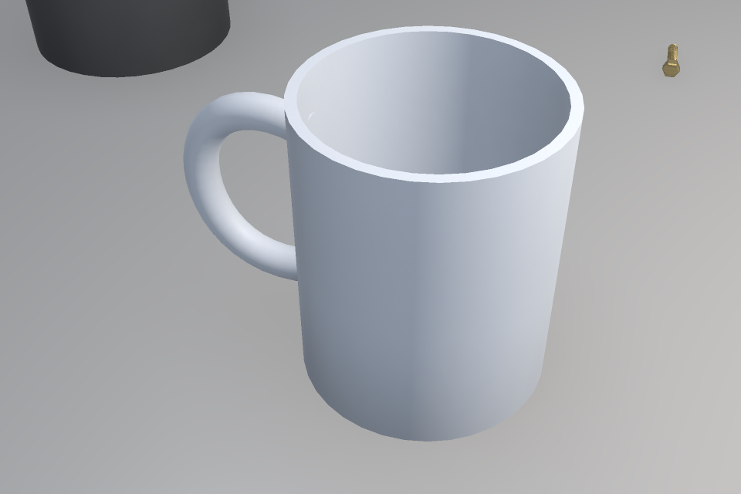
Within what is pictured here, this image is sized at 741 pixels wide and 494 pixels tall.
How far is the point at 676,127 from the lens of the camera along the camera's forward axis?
36.6 centimetres

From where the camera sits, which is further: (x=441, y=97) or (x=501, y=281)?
(x=441, y=97)

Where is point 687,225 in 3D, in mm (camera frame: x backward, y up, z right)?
(-319, 7, 108)

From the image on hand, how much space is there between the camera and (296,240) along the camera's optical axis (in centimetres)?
23.8

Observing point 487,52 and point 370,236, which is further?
point 487,52

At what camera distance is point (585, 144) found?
35.7cm

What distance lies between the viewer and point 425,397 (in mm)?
238

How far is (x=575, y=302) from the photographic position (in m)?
0.290

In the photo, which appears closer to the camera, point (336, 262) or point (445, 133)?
point (336, 262)

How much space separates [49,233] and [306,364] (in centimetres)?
11.2

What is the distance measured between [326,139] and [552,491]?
10.9 cm

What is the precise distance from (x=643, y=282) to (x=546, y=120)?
0.274 feet

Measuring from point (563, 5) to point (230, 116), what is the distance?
0.257m

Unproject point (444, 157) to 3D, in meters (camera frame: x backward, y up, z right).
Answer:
(-0.271, 0.026, 0.022)

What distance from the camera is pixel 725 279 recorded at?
298mm

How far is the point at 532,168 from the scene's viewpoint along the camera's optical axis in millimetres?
200

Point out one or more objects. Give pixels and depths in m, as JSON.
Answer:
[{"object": "mug", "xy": [406, 248], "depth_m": 0.207}]

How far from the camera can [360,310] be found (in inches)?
8.85
